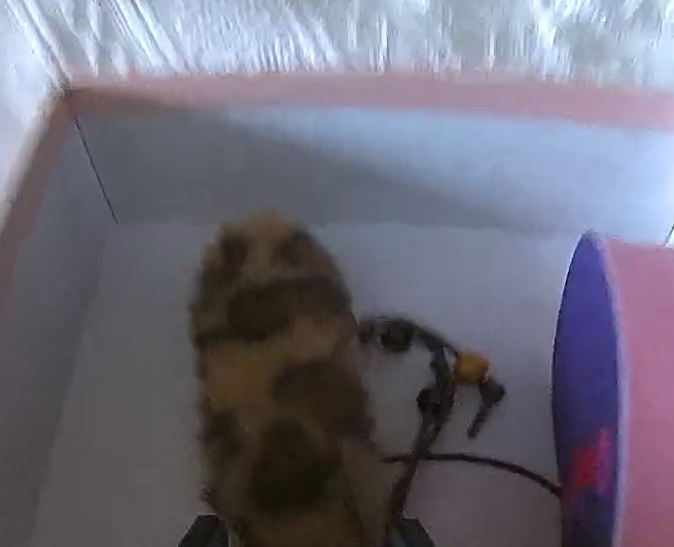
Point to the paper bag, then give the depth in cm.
Paper bag not found
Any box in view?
Yes
